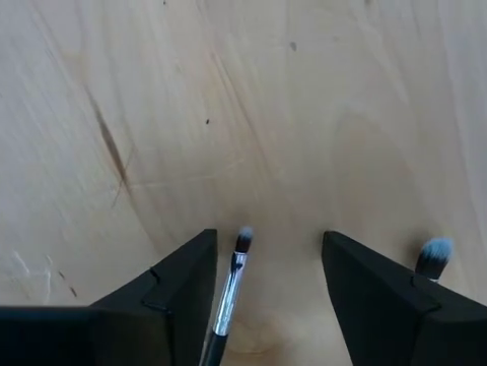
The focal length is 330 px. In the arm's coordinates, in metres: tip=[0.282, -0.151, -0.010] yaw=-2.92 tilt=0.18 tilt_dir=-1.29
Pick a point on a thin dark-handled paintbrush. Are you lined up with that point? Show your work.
Thin dark-handled paintbrush: at (214, 347)
Where the gripper would land: (269, 243)
Error right in the image ~ -0.020 m
Error up in the image ~ -0.039 m
Image right, in the arm's axes = (cos(yaw), sin(yaw)) = (cos(-2.92), sin(-2.92)) = (-0.976, -0.220)
Image up, in the arm's axes = (-sin(yaw), cos(yaw)) = (0.220, -0.976)
Move = error right * image right + error up * image up = -0.020 * (-0.976, -0.220) + (-0.039) * (0.220, -0.976) = (0.011, 0.042) m
Goal = tip + move = (0.282, -0.151) + (0.011, 0.042) = (0.293, -0.109) m
Length of the move = sqrt(0.011**2 + 0.042**2) = 0.043 m
Lined up (within 0.02 m)? 0.043 >= 0.02, so no
